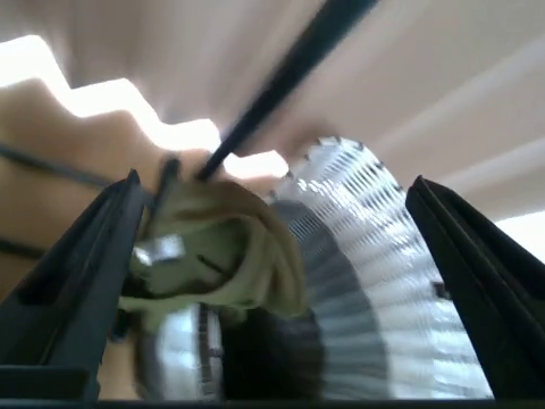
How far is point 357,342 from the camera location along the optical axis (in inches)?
23.92

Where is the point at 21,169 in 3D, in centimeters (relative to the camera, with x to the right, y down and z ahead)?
(-44.6, -6.2, 62.2)

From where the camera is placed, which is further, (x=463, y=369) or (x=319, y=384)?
(x=319, y=384)

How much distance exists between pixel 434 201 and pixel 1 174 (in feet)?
2.280

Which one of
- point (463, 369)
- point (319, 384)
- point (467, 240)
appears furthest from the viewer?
point (319, 384)

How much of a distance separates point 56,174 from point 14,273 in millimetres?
186

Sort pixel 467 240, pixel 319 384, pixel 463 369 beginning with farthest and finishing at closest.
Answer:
1. pixel 319 384
2. pixel 463 369
3. pixel 467 240

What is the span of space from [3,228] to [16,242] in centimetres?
3.0

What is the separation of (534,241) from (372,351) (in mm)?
576

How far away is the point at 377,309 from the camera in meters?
0.555

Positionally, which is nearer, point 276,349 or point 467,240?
point 467,240

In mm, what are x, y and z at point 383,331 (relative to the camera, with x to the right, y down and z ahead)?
(164, 188, 558)

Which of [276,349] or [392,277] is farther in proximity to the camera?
[276,349]

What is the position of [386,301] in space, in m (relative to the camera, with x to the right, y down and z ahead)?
(0.162, 0.139, 0.538)

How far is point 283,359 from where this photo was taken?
73.2 cm

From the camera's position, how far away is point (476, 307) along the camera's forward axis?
142 mm

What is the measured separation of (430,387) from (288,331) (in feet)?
0.953

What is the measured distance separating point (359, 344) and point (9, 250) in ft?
2.000

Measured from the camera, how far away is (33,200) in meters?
0.625

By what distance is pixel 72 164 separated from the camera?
2.178 ft

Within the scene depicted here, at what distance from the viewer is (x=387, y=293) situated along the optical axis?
1.744ft

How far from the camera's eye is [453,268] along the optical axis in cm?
16.4

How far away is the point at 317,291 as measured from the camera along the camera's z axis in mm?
637
